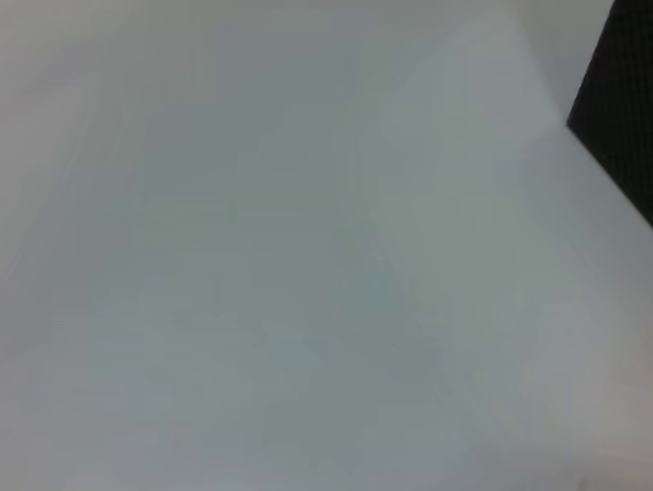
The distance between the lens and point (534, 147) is 0.232 metres.
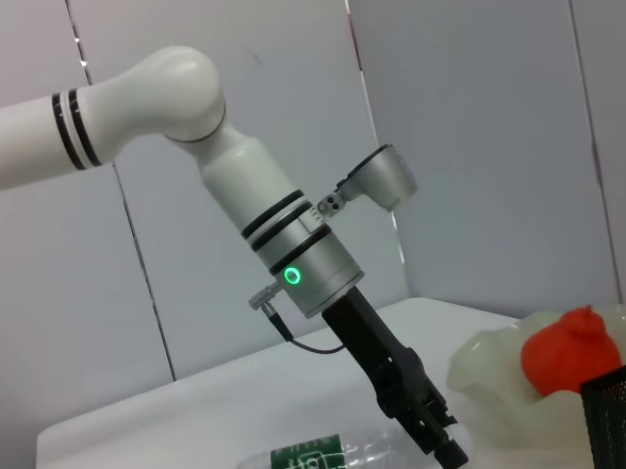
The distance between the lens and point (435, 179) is 0.954 metres.
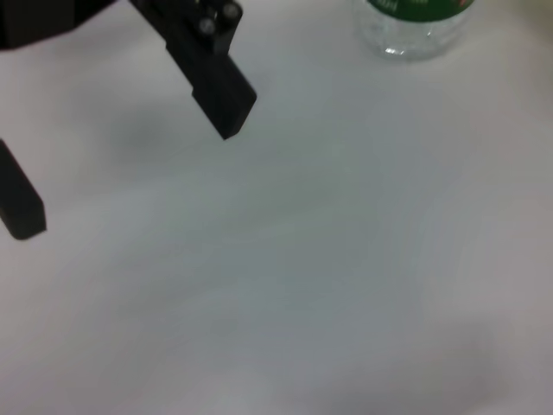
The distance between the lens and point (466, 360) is 0.245 metres.
